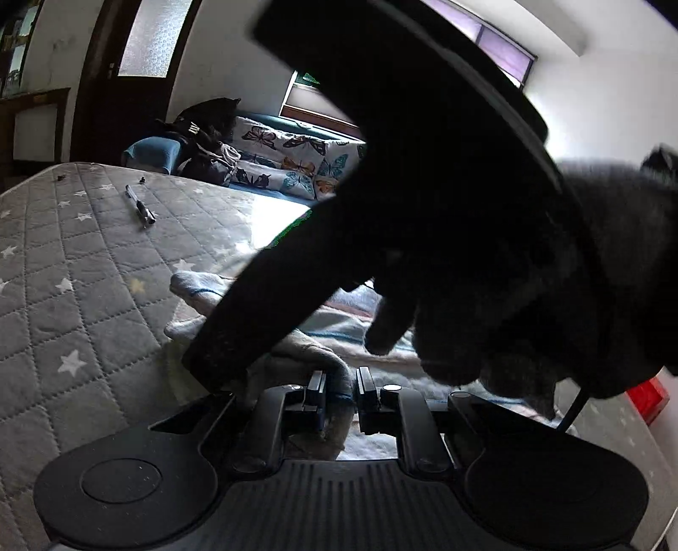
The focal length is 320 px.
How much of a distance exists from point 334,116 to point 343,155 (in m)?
0.890

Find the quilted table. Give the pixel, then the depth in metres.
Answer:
(85,271), 0.234 metres

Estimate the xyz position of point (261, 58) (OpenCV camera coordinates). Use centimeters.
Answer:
(-52.2, -153.8, 154.3)

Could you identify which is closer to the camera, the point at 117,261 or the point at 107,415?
the point at 107,415

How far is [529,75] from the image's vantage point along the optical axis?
7.167ft

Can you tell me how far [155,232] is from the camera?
334mm

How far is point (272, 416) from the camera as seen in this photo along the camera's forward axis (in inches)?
3.27

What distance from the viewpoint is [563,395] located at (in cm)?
34.4

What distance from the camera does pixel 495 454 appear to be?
0.061 meters

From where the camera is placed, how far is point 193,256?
32.3 cm

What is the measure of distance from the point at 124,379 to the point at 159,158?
51.32 inches

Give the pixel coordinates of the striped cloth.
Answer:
[316, 354]

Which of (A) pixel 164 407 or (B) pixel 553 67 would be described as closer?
(A) pixel 164 407

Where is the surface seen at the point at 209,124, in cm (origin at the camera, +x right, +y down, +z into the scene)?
(-78.7, -102.1, 153.1)

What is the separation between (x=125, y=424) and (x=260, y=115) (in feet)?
6.680

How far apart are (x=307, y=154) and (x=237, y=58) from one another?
2.836 ft

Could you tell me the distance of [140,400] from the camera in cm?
16.9

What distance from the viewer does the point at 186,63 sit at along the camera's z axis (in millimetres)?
1450

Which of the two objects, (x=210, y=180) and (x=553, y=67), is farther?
(x=553, y=67)
